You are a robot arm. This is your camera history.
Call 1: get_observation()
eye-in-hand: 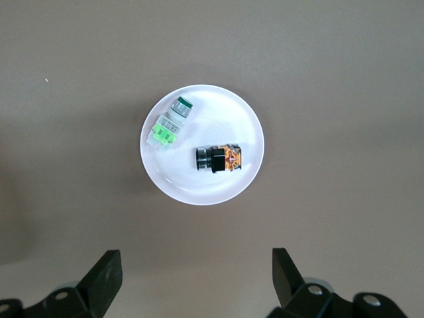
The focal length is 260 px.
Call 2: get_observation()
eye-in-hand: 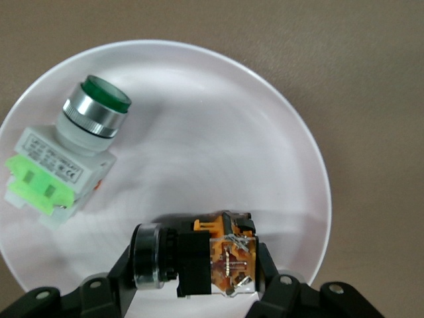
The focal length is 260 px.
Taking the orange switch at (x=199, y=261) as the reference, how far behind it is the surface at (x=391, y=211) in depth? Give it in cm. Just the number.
2.6

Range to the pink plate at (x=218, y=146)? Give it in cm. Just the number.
14.5

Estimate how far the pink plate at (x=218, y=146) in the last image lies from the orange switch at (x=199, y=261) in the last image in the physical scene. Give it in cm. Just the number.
6.2

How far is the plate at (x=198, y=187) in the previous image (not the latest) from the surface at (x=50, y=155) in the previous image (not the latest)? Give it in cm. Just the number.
23.6

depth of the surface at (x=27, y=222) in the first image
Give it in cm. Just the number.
42.8

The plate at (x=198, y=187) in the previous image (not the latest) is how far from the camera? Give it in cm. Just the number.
41.8

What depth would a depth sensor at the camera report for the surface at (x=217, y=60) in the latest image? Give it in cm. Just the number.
12.1

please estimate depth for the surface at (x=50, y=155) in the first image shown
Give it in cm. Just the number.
39.6

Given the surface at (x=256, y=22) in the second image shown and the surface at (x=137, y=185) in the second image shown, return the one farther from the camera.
surface at (x=137, y=185) in the second image shown

